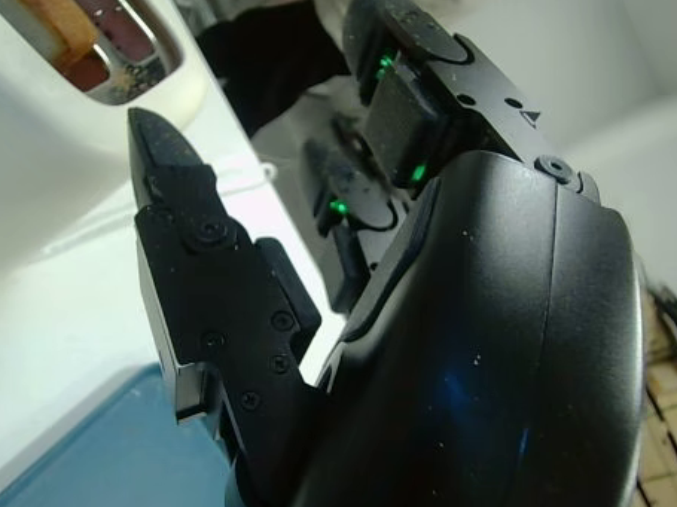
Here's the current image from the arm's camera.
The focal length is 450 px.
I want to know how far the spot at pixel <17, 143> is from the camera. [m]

0.121 m

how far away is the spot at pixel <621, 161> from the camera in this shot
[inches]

101.6 in

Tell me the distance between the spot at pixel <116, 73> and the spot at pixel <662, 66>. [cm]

345.5 cm

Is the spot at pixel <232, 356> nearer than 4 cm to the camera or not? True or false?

false

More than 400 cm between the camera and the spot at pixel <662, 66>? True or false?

false

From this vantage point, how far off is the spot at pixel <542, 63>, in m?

2.869 m

